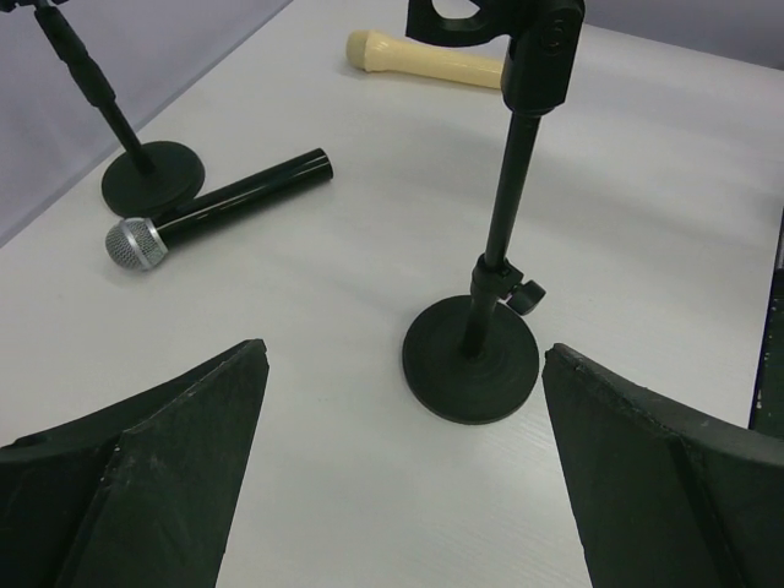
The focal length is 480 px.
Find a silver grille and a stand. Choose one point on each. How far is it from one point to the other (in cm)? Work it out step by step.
Silver grille: pixel (135, 245), depth ≈ 43.5 cm
Stand: pixel (469, 348), depth ≈ 38.5 cm
Gap in the image plane ≈ 31.1 cm
Depth gap = 43.5 − 38.5 = 5.0 cm
Straight-line distance = √(gap in the image plane² + depth gap²) = √(31.1² + 5.0²) = 31.5 cm
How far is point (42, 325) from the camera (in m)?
0.442
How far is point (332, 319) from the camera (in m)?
0.437
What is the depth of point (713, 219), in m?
0.483
